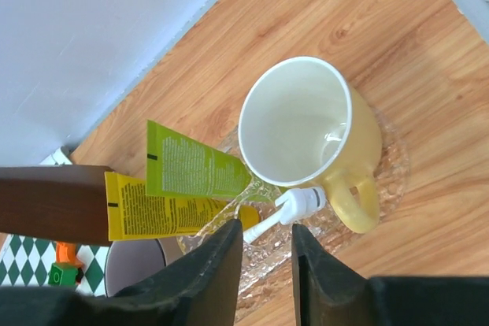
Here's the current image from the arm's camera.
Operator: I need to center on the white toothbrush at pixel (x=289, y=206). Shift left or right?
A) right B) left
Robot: A)
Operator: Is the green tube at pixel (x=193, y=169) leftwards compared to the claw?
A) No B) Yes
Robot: B)
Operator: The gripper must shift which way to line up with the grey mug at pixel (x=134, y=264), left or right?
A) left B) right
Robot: A)
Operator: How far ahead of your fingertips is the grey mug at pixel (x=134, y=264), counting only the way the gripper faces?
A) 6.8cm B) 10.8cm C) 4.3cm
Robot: A)
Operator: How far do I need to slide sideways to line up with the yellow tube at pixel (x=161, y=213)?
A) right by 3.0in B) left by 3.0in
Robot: B)
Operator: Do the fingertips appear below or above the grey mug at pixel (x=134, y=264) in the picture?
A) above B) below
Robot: A)
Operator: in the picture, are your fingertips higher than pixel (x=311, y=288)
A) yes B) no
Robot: A)
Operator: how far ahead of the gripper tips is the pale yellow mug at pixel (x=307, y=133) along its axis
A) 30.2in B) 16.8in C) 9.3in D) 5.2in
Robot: D)
